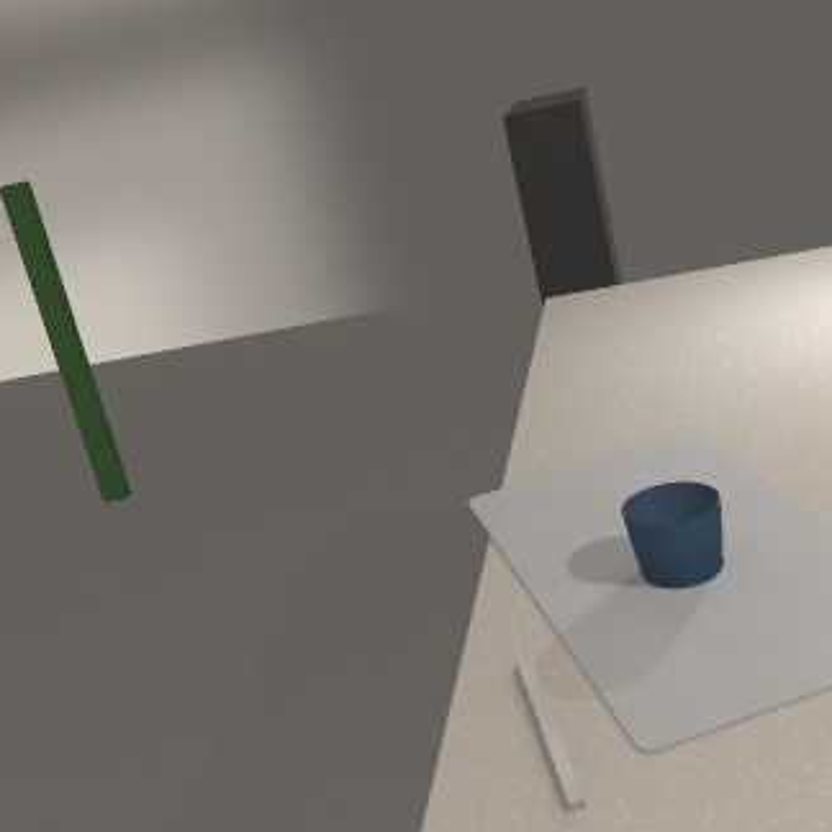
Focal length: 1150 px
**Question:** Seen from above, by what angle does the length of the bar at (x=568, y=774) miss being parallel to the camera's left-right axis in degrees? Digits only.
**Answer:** 84

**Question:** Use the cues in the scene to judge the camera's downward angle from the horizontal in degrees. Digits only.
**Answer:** 18

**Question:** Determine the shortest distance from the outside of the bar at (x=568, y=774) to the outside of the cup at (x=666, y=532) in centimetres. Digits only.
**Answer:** 13

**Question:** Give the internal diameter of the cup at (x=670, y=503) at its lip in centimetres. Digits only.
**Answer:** 8

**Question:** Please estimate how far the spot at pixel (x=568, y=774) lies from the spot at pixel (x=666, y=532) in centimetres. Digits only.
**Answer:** 23

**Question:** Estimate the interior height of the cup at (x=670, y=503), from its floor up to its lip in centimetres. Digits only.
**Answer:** 5

